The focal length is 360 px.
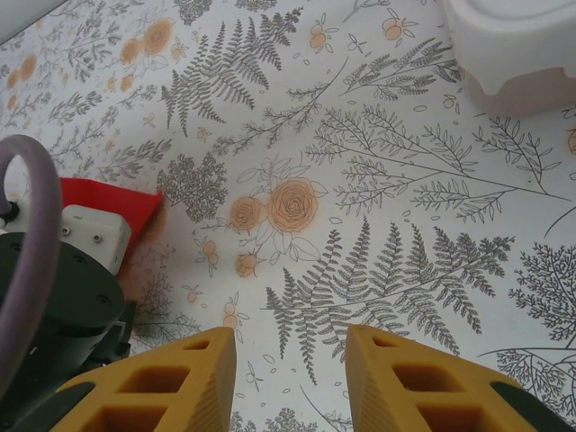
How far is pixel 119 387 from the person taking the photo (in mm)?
64

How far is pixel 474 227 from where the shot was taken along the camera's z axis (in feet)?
0.65

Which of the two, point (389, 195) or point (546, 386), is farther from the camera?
point (389, 195)

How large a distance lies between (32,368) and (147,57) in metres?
0.33

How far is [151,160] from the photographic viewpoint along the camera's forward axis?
0.34 metres

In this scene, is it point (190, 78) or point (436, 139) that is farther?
point (190, 78)

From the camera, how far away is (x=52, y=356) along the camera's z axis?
133 millimetres

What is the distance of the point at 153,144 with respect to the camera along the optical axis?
34.1cm

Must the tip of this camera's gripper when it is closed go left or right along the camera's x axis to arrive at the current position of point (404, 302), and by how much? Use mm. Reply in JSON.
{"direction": "right", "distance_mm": 68}

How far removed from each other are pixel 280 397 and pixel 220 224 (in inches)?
5.30

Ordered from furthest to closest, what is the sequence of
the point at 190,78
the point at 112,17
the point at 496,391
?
1. the point at 112,17
2. the point at 190,78
3. the point at 496,391

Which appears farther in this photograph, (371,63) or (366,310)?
(371,63)

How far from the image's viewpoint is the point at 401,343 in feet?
0.26

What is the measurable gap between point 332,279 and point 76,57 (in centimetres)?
43.0

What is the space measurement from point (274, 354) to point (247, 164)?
0.14m

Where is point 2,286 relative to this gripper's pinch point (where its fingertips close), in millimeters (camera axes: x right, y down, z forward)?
(-95, -11, 22)

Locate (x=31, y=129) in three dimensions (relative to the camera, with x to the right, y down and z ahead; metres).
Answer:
(-0.338, -0.113, 0.462)

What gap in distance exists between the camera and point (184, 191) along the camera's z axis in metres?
0.31

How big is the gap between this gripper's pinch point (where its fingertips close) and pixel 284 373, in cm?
16.2

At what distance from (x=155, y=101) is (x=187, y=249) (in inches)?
6.29

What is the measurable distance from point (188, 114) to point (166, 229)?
10.7cm

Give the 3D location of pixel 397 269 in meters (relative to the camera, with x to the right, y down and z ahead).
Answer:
(0.066, 0.033, 0.215)

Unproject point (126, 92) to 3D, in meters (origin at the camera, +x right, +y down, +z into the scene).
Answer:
(-0.174, -0.132, 0.377)

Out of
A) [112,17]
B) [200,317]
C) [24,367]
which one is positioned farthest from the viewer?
[112,17]

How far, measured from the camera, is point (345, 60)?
0.843 feet

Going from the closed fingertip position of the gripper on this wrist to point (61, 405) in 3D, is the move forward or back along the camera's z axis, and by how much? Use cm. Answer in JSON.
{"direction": "back", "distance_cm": 3.5}

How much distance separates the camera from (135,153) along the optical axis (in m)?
0.35
